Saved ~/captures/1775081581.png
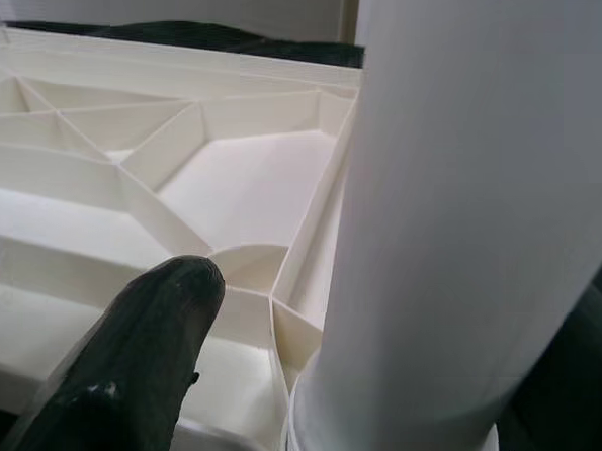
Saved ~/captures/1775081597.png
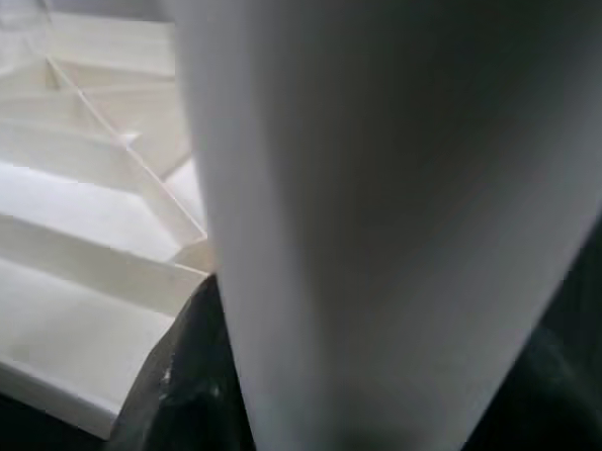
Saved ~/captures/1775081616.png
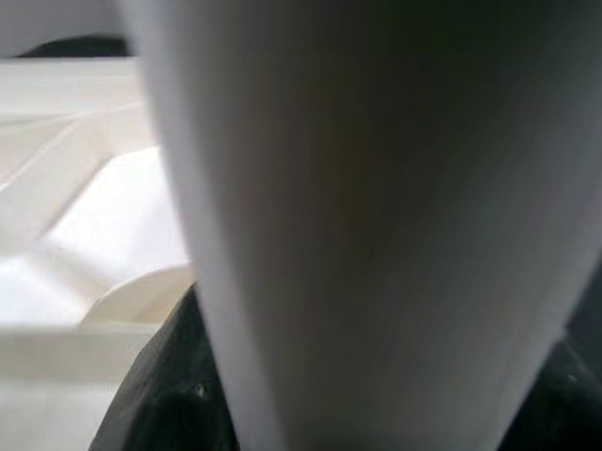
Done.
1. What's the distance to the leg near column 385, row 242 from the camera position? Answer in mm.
Somewhere near 52 millimeters.
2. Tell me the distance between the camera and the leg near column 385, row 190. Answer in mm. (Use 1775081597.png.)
It's 46 millimeters away.
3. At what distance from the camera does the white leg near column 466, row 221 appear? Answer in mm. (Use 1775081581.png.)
Approximately 49 millimeters.
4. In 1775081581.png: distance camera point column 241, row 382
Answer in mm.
The depth is 138 millimeters.
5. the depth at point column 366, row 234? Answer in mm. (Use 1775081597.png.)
Depth: 49 millimeters.
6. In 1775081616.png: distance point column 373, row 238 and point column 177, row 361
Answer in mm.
I get 35 millimeters.
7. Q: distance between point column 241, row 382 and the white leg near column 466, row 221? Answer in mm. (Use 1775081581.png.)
Roughly 111 millimeters in a straight line.
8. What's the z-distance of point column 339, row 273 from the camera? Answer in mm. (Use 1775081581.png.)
The camera is 64 millimeters from point column 339, row 273.
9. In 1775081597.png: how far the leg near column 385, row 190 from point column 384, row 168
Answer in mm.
Looks like 3 millimeters.
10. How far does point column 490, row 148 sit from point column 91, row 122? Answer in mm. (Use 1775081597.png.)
Best guess: 289 millimeters.
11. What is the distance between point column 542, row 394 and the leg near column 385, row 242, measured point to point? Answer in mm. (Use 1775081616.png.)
Approximately 35 millimeters.
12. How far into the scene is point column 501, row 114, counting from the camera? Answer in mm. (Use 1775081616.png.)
Somewhere near 46 millimeters.
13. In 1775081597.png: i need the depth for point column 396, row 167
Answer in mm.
Depth: 45 millimeters.
